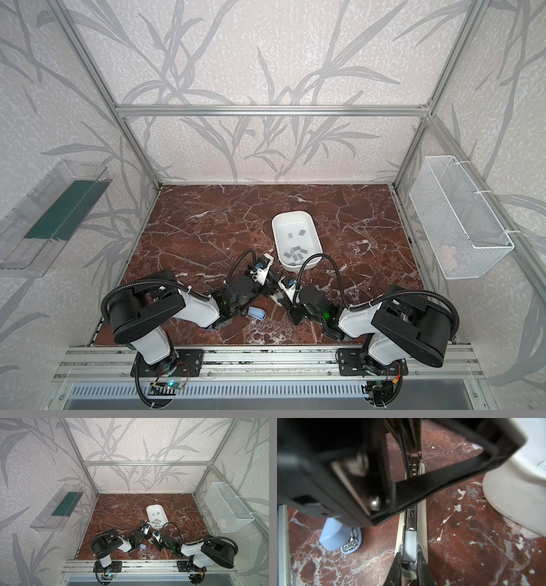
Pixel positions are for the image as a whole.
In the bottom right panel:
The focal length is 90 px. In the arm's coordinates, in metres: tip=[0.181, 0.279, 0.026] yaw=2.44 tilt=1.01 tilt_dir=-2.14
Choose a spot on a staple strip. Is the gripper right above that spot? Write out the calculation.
Staple strip: at (409, 544)
Where the gripper would land: (406, 557)
Error right in the picture ~ 0.004 m
Error up in the picture ~ 0.010 m
Picture right, in the arm's axes = (cos(yaw), sin(yaw)) = (cos(2.44), sin(2.44)) = (-0.764, 0.645)
Picture up, in the arm's axes = (-sin(yaw), cos(yaw)) = (-0.645, -0.764)
Move = error right * picture right + error up * picture up = 0.004 * (-0.764, 0.645) + 0.010 * (-0.645, -0.764) = (-0.010, -0.005) m
New position = tip + move = (0.181, 0.279) + (-0.010, -0.005) = (0.171, 0.274) m
Length of the move = sqrt((-0.010)**2 + (-0.005)**2) = 0.011 m
Lined up (within 0.02 m)? 0.011 < 0.02, so yes
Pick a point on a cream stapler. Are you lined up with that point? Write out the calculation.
Cream stapler: at (423, 527)
Where the gripper would land: (406, 557)
Error right in the picture ~ 0.018 m
Error up in the picture ~ 0.031 m
Picture right, in the arm's axes = (cos(yaw), sin(yaw)) = (cos(2.44), sin(2.44)) = (-0.764, 0.645)
Picture up, in the arm's axes = (-sin(yaw), cos(yaw)) = (-0.645, -0.764)
Move = error right * picture right + error up * picture up = 0.018 * (-0.764, 0.645) + 0.031 * (-0.645, -0.764) = (-0.034, -0.012) m
New position = tip + move = (0.181, 0.279) + (-0.034, -0.012) = (0.147, 0.267) m
Length of the move = sqrt((-0.034)**2 + (-0.012)**2) = 0.036 m
Lined up (within 0.02 m)? 0.036 >= 0.02, so no
